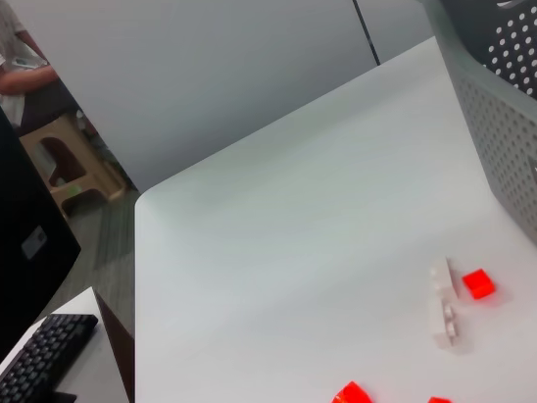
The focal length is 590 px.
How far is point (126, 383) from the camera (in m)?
0.837
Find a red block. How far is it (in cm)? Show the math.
Location: (478, 284)
Endpoints: (468, 289), (490, 278)
Size in the image = √((490 - 468)² + (289 - 278)²) = 25 px
Physical size ≈ 1.7 cm
Distance from the camera = focal length × physical size / size in the image = 590 × 1.7 / 25 = 40.1 cm
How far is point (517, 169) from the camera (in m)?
0.363
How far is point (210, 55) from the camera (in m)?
0.775
